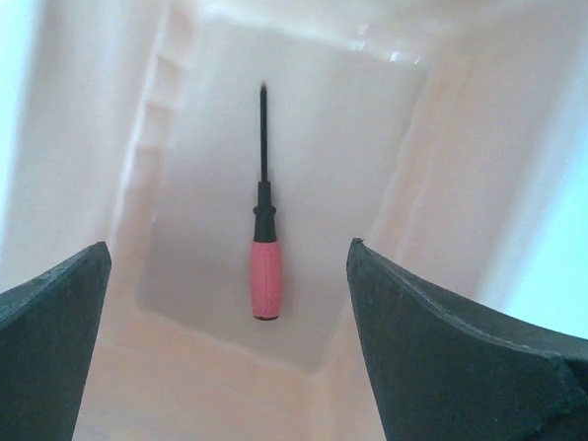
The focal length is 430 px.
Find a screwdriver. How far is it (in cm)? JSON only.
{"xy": [264, 262], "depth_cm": 30.4}
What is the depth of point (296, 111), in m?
0.293
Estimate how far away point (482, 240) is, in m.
0.283
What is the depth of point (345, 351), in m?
0.315
